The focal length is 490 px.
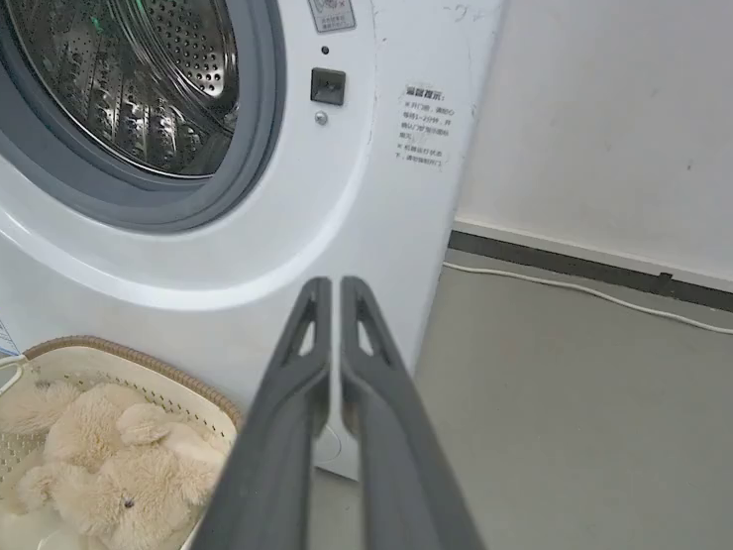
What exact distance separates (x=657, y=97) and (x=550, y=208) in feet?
0.754

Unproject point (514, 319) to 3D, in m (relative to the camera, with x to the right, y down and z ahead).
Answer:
(0.249, 0.075, 0.856)

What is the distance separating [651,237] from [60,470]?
91.8 cm

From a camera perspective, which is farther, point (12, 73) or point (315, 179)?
point (12, 73)

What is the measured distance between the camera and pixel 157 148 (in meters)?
0.492

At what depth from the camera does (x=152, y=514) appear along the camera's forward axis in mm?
445

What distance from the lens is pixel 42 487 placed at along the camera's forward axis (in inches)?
17.07

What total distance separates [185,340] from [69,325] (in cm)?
17.4

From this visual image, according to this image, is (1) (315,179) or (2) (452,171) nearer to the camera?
(2) (452,171)

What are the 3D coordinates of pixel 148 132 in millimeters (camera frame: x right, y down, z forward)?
(-233, -152, 492)

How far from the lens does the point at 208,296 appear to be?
1.500ft

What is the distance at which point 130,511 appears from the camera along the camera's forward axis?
17.36 inches

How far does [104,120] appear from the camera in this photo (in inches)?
19.76

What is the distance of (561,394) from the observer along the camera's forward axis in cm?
74.6

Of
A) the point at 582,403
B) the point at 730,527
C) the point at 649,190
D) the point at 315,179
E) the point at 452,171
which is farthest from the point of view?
the point at 649,190

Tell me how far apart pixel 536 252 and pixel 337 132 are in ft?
2.271

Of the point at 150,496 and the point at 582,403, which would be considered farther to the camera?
the point at 582,403

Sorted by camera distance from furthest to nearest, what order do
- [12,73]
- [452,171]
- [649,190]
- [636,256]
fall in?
[636,256] → [649,190] → [12,73] → [452,171]

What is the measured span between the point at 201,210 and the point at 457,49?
245 millimetres

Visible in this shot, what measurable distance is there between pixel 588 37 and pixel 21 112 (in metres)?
0.729

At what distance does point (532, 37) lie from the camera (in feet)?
2.371

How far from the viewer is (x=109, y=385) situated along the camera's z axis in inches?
20.99

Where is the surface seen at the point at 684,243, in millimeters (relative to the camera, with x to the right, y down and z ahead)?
(530, -54, 851)
